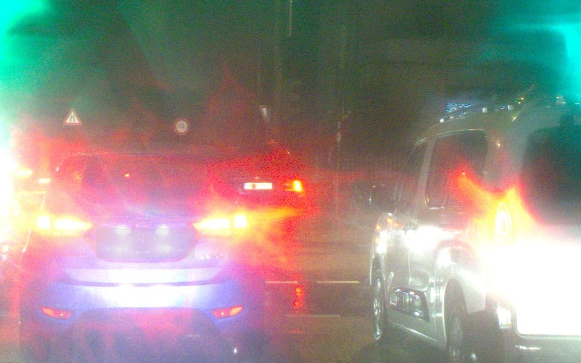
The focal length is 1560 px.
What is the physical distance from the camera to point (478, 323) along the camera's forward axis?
27.5 feet

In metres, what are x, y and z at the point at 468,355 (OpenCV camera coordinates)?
(0.94, 0.92, 8.32)

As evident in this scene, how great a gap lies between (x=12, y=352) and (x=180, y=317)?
111 cm

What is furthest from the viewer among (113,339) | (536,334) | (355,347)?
(355,347)

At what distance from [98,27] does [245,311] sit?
59.2 metres

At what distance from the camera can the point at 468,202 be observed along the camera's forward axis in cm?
845

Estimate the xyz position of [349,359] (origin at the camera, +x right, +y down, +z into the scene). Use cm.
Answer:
(45, 133, 1180)

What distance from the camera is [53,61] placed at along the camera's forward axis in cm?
6839

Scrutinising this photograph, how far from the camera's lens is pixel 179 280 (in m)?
10.2

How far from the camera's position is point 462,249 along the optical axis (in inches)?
374

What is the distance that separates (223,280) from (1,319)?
57.4 inches

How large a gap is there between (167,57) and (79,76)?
47.1 ft

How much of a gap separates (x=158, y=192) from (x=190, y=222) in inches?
11.3

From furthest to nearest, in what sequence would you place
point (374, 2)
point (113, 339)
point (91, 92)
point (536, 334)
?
point (91, 92) → point (374, 2) → point (113, 339) → point (536, 334)

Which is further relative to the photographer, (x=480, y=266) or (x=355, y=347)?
(x=355, y=347)

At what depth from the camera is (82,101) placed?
68700 millimetres

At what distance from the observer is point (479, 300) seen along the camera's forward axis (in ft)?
27.5

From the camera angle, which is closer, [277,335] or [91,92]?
[277,335]

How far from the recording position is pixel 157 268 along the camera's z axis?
10229 mm

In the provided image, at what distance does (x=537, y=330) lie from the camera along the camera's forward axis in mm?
8339

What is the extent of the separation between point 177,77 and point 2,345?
4569 cm

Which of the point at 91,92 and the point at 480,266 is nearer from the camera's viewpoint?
the point at 480,266

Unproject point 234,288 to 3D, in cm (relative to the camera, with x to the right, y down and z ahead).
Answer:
(-37, 70, 1023)
